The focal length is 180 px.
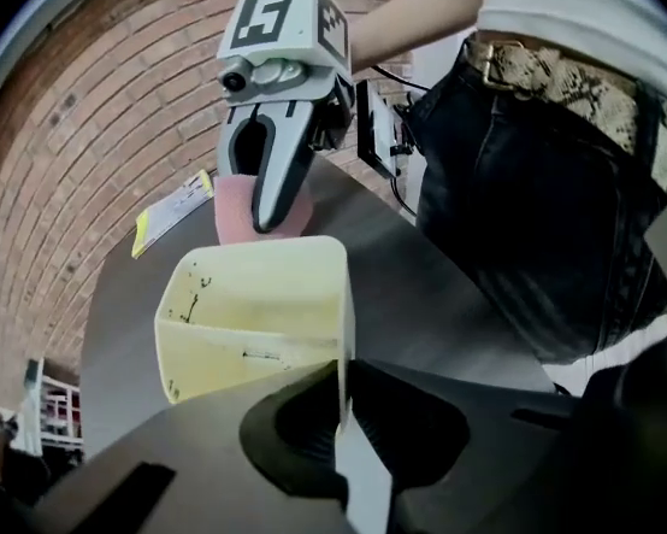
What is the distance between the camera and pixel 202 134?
39.7cm

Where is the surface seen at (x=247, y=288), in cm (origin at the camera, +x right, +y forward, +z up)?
(-7.1, 14.1, -1.8)

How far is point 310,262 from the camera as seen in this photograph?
12.7cm

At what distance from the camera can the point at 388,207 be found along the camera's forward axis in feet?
0.851

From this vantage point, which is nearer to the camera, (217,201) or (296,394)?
(296,394)

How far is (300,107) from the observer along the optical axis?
103mm

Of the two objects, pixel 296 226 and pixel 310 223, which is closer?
pixel 296 226

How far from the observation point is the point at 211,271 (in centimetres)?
13.5

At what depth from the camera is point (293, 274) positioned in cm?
13.4

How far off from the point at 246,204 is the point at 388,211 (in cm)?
19.9

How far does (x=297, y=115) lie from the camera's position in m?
0.105

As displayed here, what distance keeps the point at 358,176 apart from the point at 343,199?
1.826 feet

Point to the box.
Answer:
(259, 310)

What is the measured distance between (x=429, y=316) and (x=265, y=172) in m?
0.195

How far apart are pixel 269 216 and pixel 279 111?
0.260 ft

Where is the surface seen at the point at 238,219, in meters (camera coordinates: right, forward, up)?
(-0.071, 0.127, 0.035)

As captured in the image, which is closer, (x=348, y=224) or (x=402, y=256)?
(x=402, y=256)

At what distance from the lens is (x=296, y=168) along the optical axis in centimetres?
12.3
